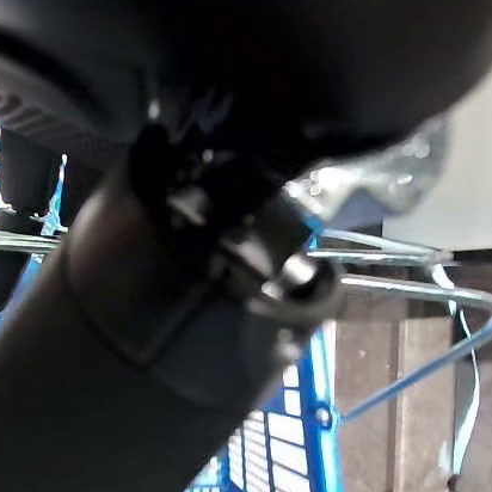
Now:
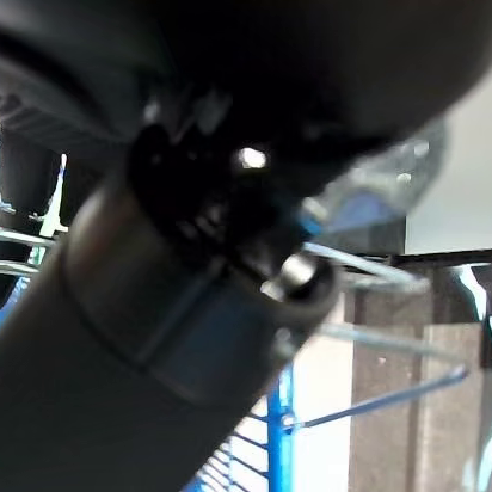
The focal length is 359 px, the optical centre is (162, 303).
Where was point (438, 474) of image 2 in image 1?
[416, 456]
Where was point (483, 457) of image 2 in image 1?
[456, 440]
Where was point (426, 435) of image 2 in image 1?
[404, 420]
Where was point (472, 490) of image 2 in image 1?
[448, 470]
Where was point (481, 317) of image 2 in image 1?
[452, 311]
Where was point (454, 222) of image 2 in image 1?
[425, 227]
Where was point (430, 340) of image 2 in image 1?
[406, 334]
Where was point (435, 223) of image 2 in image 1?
[408, 227]
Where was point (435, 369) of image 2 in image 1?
[410, 360]
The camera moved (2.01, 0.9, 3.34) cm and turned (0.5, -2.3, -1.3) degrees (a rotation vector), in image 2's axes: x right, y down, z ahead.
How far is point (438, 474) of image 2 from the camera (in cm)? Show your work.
In image 1: (416, 456)
Lens distortion: small
Corrected for the turn = (416, 456) rotated by (-0.5, 2.3, 1.3) degrees = (436, 470)
Disparity in y = 470 - 474 = -4 px, too small to triangulate
Estimated depth ≈ 59.8 cm
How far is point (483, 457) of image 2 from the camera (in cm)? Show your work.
In image 1: (456, 440)
Lens distortion: small
Corrected for the turn = (456, 440) rotated by (-0.5, 2.3, 1.3) degrees = (479, 456)
Disparity in x = 479 - 483 = -4 px, too small to triangulate
Estimated depth ≈ 64.5 cm
